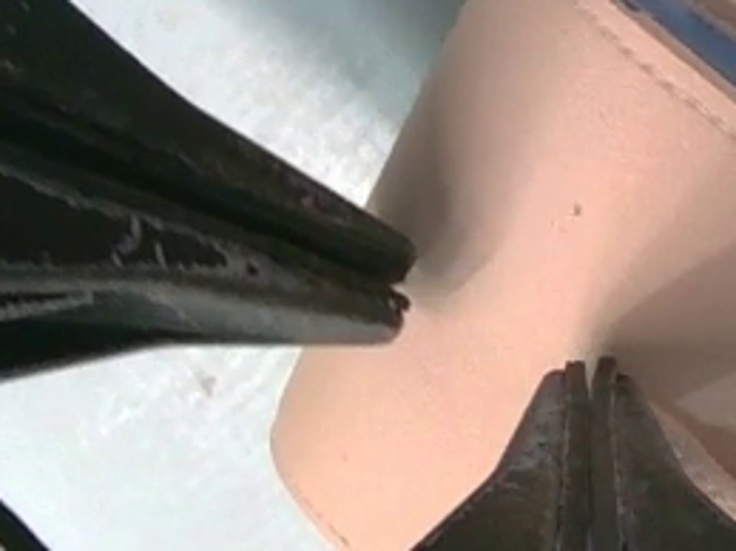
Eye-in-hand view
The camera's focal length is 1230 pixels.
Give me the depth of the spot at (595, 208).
14.0 cm.
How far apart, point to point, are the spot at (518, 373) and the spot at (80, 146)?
6.3 cm.
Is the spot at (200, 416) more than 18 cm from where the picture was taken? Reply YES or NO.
YES.
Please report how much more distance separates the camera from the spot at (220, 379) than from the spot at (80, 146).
10.0 cm.
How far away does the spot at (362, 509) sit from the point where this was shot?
18.5 cm.
